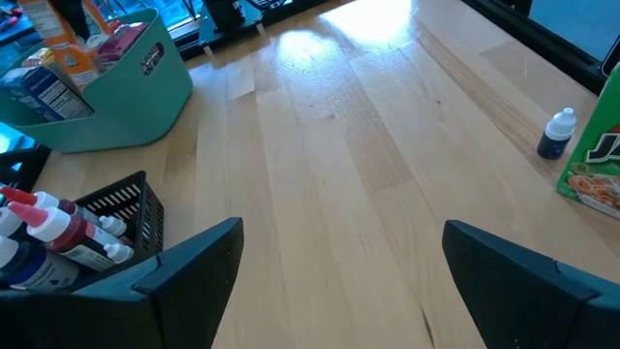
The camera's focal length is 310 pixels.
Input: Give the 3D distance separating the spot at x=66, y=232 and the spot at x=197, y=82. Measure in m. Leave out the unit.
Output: 0.340
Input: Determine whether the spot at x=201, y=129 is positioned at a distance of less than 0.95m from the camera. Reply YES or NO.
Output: YES.
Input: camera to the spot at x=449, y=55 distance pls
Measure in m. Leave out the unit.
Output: 0.389
